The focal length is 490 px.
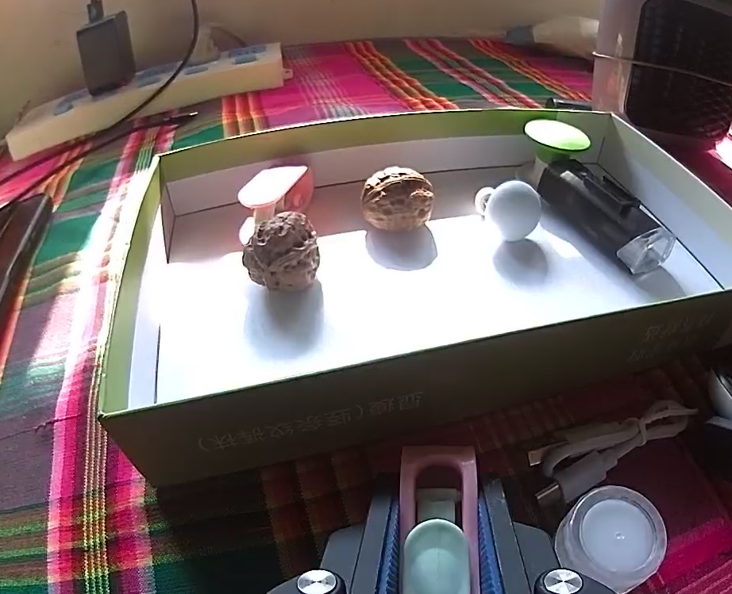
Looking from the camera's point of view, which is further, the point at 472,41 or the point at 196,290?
the point at 472,41

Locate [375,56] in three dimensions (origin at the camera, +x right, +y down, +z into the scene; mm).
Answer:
(2, -238, 443)

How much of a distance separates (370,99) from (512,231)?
0.199 metres

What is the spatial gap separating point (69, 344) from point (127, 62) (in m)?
0.309

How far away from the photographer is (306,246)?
0.169 metres

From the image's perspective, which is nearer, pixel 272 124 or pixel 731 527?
pixel 731 527

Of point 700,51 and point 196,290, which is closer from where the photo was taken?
point 196,290

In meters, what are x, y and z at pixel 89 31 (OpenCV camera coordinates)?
(-0.235, -0.225, 0.315)

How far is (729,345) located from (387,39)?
0.468 metres

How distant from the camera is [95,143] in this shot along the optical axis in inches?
13.08

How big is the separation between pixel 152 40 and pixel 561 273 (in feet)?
1.548

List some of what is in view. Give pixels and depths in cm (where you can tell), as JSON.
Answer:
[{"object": "box", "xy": [437, 380], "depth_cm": 12.0}, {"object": "pale ball", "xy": [514, 208], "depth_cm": 19.1}, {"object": "black flashlight", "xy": [599, 212], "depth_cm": 19.1}, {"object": "coiled white cable", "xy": [603, 442]}, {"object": "plaid cloth", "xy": [40, 538], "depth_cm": 11.4}, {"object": "small clear jar", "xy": [612, 532]}]

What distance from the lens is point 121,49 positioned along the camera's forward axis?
342mm

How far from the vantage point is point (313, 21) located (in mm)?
470

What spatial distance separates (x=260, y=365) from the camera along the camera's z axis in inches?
6.19

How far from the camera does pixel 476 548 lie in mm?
91

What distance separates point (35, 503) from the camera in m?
0.123

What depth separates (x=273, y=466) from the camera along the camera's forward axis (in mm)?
130
